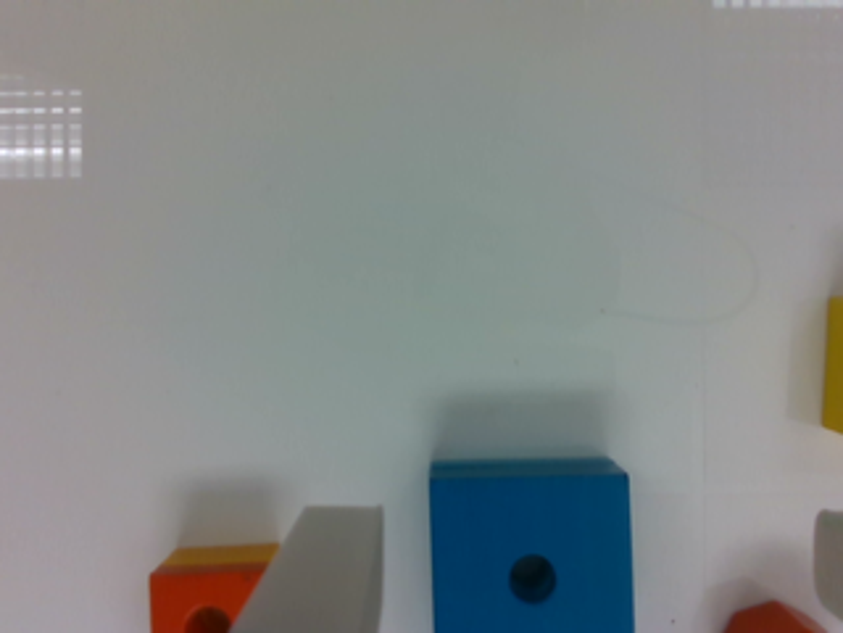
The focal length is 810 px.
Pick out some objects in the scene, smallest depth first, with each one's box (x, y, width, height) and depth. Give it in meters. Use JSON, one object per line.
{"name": "orange block", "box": [150, 543, 129, 90], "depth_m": 0.276}
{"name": "blue block", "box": [429, 459, 206, 174], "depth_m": 0.277}
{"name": "yellow block", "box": [161, 543, 118, 24], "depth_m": 0.297}

